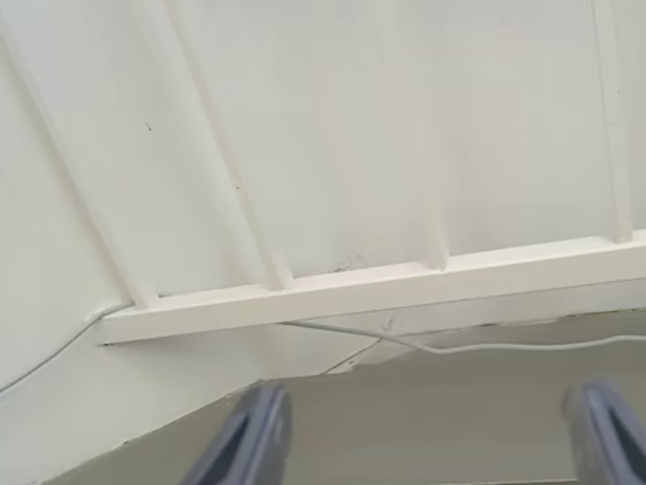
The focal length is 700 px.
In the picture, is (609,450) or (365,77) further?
(365,77)

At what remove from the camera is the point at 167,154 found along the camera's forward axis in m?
0.929

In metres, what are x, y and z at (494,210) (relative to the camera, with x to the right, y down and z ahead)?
(0.239, -0.044, 0.959)

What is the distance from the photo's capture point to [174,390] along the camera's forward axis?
99.1 cm

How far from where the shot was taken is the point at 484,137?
92.8cm

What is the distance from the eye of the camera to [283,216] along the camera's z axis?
1051 millimetres

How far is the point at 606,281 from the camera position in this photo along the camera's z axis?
68.0cm

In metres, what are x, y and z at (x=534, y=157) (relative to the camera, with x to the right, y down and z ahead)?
(0.280, -0.111, 0.913)

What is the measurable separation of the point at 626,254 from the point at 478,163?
31.5 cm

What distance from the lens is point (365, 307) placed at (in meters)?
0.783

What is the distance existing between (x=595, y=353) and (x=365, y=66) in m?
0.470

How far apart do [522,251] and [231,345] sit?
46.9 cm

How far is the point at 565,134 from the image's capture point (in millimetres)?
889

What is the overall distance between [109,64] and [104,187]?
143 mm

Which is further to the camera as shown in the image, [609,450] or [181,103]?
[181,103]

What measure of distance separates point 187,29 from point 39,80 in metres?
0.203

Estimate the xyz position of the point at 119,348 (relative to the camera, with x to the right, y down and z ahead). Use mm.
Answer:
(-267, 144, 945)

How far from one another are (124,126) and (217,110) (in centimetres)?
19.6

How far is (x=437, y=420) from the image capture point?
798 mm

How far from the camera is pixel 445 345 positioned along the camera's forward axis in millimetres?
954
